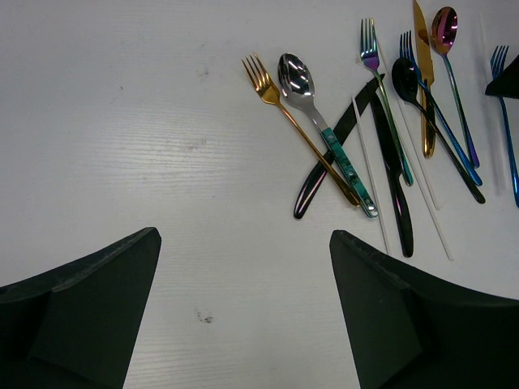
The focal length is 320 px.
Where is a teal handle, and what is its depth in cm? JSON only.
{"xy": [368, 206], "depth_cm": 35.6}
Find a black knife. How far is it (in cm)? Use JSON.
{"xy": [346, 121], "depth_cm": 37.6}
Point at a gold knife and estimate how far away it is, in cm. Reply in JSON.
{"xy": [420, 28], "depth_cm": 40.9}
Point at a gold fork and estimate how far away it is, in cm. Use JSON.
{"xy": [262, 81], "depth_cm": 36.5}
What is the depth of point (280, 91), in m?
0.371
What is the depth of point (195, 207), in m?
0.340
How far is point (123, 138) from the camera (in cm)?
33.8
